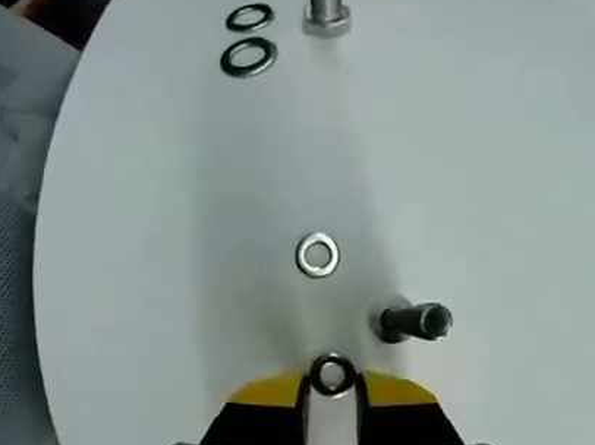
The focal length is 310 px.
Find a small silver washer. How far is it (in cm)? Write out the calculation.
Location: (317, 239)
Endpoints: (318, 233), (318, 277)
Apparent size = 277 − 233 = 44 px
Real size ≈ 1.9 cm
Depth = focal length × real size / apparent size = 310 × 1.9 / 44 = 13.4 cm
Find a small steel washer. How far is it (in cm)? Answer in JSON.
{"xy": [238, 70], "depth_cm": 16.3}
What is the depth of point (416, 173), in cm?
14.4
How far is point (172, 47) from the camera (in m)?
0.17
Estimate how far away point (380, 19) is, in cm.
17.4
